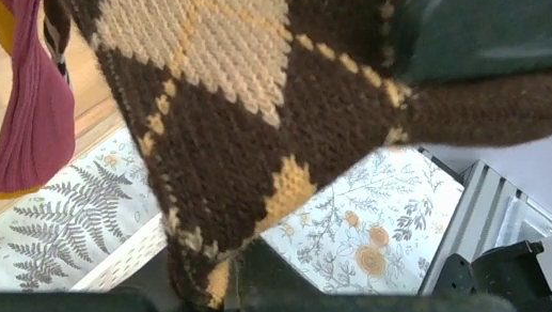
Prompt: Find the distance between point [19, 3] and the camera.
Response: Estimated at 0.26 meters.

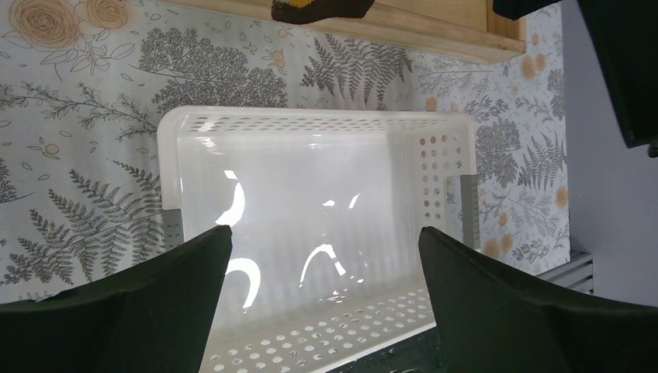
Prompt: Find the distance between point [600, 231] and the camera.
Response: Estimated at 0.63 meters.

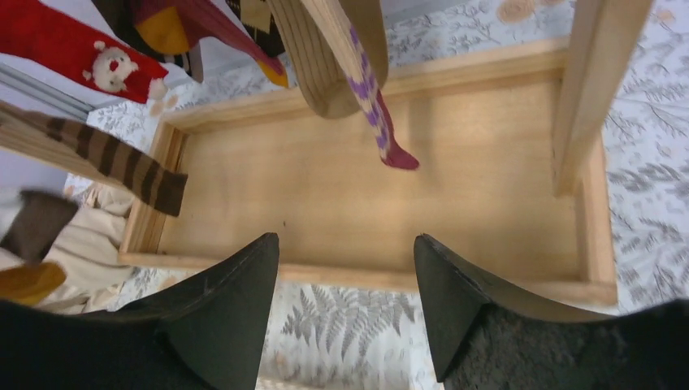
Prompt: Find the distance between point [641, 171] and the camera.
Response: Estimated at 0.30 meters.

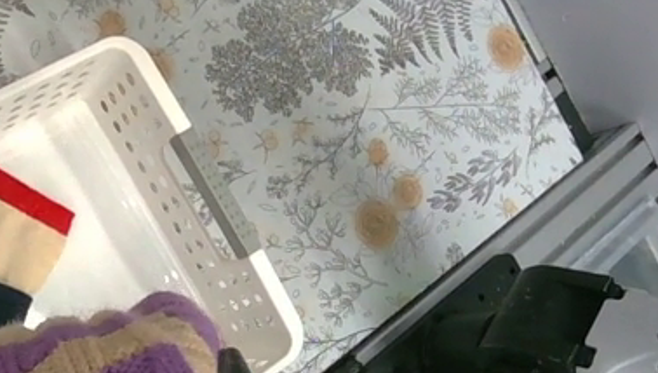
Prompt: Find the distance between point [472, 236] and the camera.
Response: Estimated at 0.63 meters.

